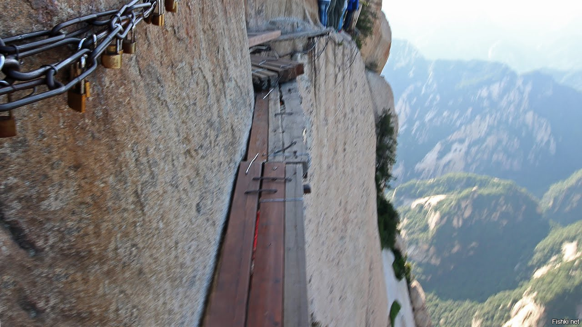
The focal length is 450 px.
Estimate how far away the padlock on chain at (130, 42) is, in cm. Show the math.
Edges: (133, 27), (131, 54)
True size ≈ 8.8 cm
Size in pixels = √((133 - 131)² + (54 - 27)²) = 27 px
Distance = focal length × true size / size in pixels = 450 × 8.8 / 27 = 146.7 cm
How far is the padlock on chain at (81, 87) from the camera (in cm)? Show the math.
Edges: (83, 57), (77, 112)
True size ≈ 14.6 cm
Size in pixels = √((83 - 77)² + (112 - 57)²) = 55 px
Distance = focal length × true size / size in pixels = 450 × 14.6 / 55 = 119.5 cm
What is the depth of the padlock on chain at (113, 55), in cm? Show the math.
Edges: (115, 39), (115, 69)
True size ≈ 8.7 cm
Size in pixels = 69 - 39 = 30 px
Distance = focal length × true size / size in pixels = 450 × 8.7 / 30 = 130.5 cm
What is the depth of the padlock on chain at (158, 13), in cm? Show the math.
Edges: (158, 0), (158, 26)
True size ≈ 9.9 cm
Size in pixels = 26 - 0 = 26 px
Distance = focal length × true size / size in pixels = 450 × 9.9 / 26 = 171.3 cm
